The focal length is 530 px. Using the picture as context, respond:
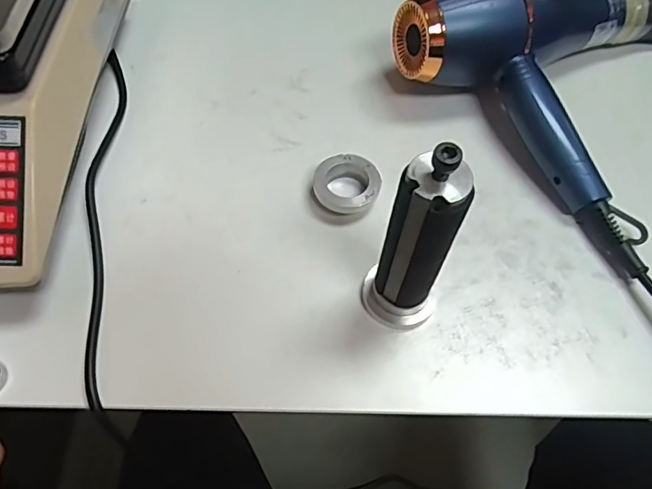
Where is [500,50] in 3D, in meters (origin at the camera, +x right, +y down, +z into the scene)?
(0.136, -0.152, 0.414)

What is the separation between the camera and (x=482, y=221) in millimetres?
397

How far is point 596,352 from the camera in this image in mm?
343

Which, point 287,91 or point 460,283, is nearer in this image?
point 460,283

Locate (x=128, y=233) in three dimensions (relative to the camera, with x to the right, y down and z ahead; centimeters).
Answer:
(-14.3, -0.8, 37.8)

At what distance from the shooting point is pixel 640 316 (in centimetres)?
35.6

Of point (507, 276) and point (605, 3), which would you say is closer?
point (507, 276)

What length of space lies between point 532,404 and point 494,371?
0.095ft

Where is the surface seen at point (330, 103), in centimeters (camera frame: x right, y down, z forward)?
(0.3, -12.1, 45.3)

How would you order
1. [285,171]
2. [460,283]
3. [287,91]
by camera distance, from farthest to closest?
1. [287,91]
2. [285,171]
3. [460,283]

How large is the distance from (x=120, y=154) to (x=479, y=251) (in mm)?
287

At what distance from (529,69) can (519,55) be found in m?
0.01

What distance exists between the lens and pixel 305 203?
1.302 ft

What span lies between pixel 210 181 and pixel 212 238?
5.2 cm

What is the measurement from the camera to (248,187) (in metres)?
0.41

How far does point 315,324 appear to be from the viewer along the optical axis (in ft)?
1.16

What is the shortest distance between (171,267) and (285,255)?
0.08m

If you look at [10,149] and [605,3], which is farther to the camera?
[605,3]

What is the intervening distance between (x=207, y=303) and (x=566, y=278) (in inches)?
9.85

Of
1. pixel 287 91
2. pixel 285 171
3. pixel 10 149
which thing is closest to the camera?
pixel 10 149

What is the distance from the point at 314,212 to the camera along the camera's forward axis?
1.291ft

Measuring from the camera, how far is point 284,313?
0.36 meters

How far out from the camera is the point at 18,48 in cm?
30.1
